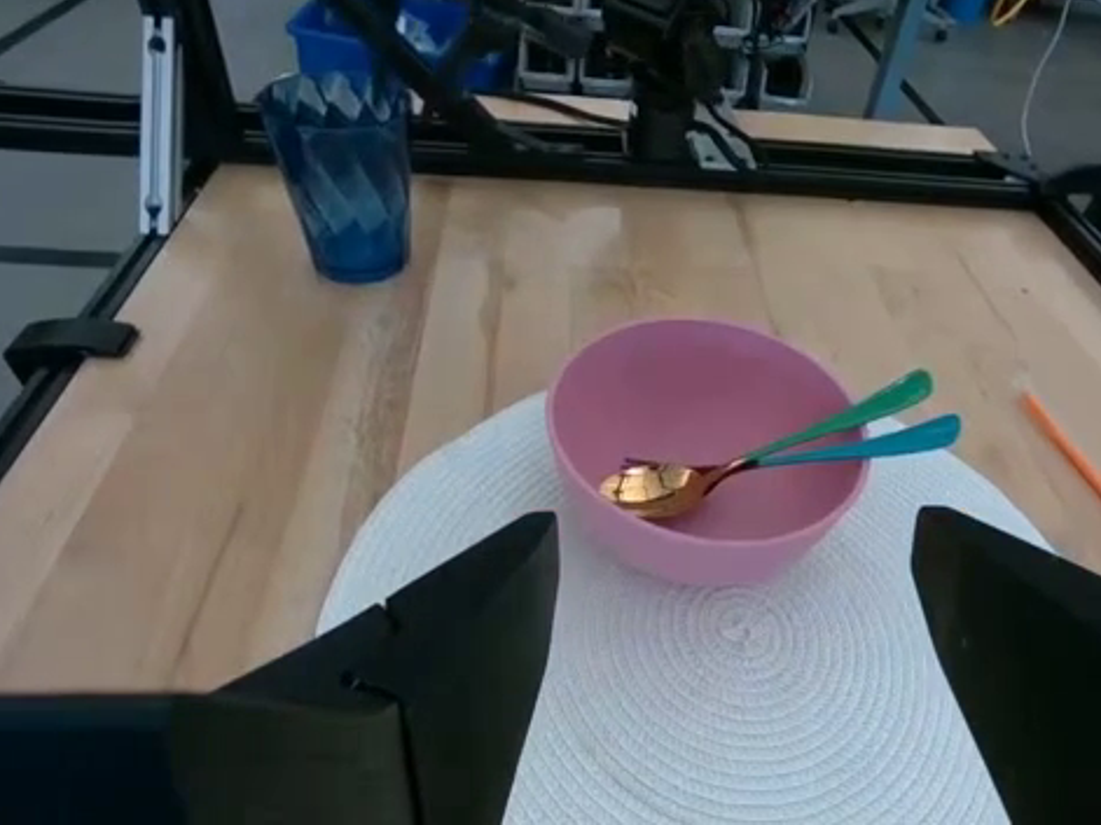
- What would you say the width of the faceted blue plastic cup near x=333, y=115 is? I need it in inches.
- 2.9 inches
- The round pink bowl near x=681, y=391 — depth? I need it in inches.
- 16.2 inches
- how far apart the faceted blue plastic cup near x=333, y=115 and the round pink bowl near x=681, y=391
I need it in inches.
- 11.6 inches
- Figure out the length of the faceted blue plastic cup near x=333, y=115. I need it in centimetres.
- 13.1 centimetres
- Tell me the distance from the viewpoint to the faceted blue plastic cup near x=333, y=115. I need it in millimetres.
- 483 millimetres
